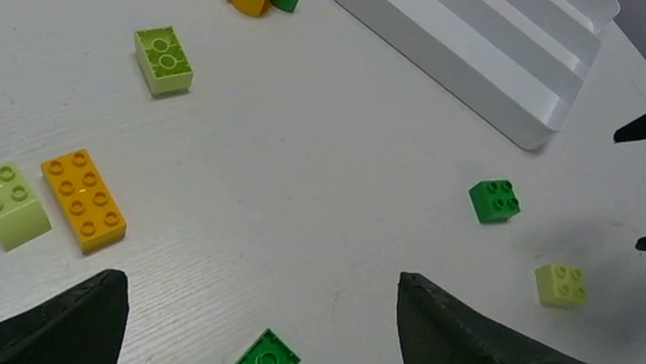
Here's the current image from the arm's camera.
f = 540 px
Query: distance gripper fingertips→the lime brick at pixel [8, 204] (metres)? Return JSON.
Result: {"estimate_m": 0.253}
